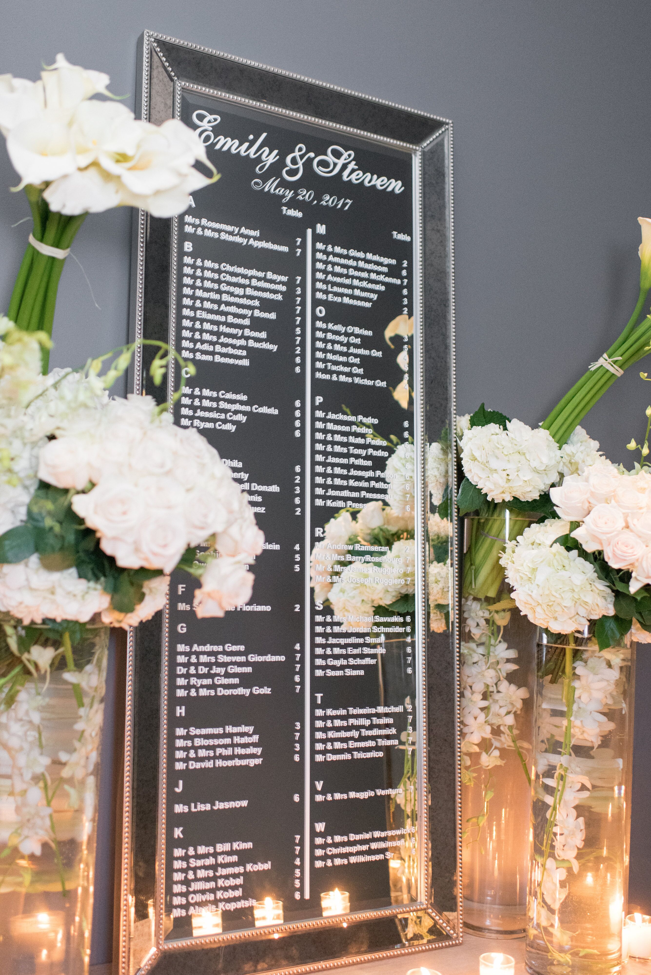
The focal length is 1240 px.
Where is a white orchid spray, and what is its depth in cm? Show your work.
Position in the image: (570, 773)
Opposite edges: (550, 955), (588, 639)
Size in the image = √((588 - 550)² + (955 - 639)²) = 318 px
True size ≈ 34.8 cm
Distance from the camera = focal length · true size / size in the image = 1240 · 34.8 / 318 = 135.7 cm
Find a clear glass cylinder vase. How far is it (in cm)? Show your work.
Position in the image: (496, 735)
Opposite edges: (493, 516), (496, 937)
Size in the image = √((496 - 493)² + (937 - 516)²) = 421 px
True size ≈ 49.6 cm
Distance from the camera = focal length · true size / size in the image = 1240 · 49.6 / 421 = 146.1 cm
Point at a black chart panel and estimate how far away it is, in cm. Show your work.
Position in the image: (298, 466)
Opposite edges: (287, 917), (298, 127)
Size in the image = √((298 - 287)² + (917 - 127)²) = 790 px
True size ≈ 87.0 cm
Distance from the camera = focal length · true size / size in the image = 1240 · 87.0 / 790 = 136.6 cm
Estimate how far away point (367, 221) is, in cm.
145.2
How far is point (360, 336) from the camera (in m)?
1.43
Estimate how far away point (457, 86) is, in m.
1.58
